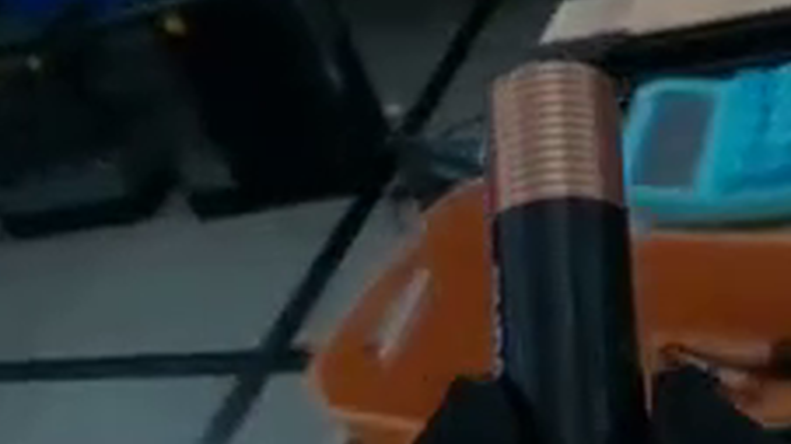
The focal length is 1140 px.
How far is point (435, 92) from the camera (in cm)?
270.1
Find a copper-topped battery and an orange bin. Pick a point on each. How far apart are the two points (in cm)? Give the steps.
Copper-topped battery: pixel (554, 117), depth ≈ 11.7 cm
Orange bin: pixel (743, 291), depth ≈ 43.7 cm
Difference across the image ≈ 11.2 cm
Depth difference = 43.7 - 11.7 = 32.0 cm
Total distance = sqrt(difference across the image^2 + depth difference^2) = sqrt(11.2^2 + 32.0^2) = 33.9 cm
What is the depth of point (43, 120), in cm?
276.0
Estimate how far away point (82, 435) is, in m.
2.10
